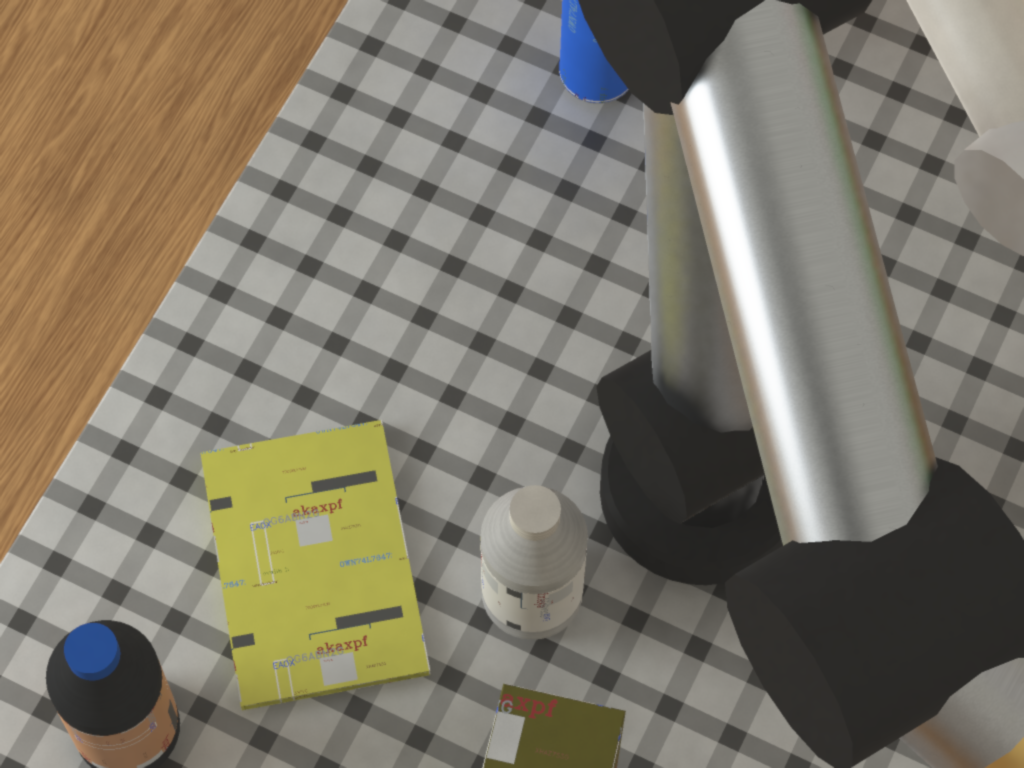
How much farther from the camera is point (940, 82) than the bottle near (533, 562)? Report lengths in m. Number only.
0.27
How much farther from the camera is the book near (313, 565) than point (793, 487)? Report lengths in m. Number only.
0.49
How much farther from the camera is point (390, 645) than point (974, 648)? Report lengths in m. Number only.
0.49
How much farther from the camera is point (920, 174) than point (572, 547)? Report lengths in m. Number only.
0.23
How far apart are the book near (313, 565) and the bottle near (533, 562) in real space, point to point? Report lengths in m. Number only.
0.18
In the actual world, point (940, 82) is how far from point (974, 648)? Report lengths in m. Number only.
0.76
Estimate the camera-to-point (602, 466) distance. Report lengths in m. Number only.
1.59
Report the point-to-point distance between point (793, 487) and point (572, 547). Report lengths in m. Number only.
0.41
